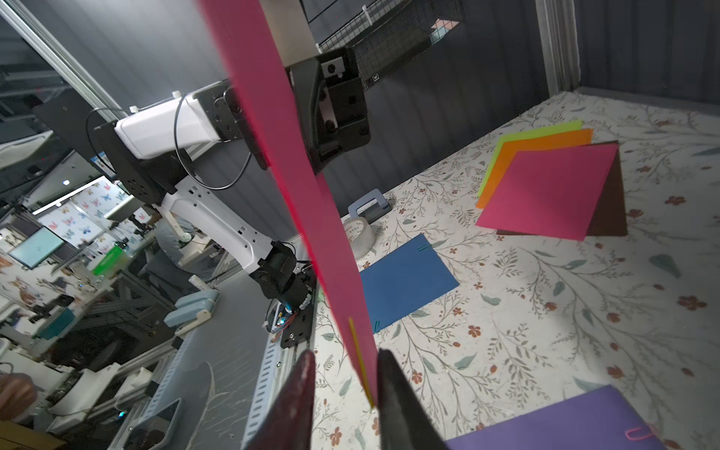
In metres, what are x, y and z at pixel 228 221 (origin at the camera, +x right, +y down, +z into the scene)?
(-0.222, 0.001, 0.468)

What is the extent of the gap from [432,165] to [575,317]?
541 mm

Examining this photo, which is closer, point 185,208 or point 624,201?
point 624,201

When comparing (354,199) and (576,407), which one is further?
(354,199)

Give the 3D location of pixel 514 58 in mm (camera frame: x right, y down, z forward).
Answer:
(414, -377, 627)

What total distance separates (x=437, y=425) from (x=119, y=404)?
34.15 inches

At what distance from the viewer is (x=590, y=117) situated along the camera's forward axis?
1.618 ft

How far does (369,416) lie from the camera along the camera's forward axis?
1.094ft

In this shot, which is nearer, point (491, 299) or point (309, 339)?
point (491, 299)

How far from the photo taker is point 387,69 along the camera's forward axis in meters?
0.49

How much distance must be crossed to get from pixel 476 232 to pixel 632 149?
0.26 m

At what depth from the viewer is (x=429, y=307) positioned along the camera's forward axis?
1.308 feet

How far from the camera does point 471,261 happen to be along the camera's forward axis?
0.41 metres

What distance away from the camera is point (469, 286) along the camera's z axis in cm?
38.6

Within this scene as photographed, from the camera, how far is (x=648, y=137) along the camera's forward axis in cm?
39.4

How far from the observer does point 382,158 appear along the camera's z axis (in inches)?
29.61

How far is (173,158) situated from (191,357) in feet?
1.76
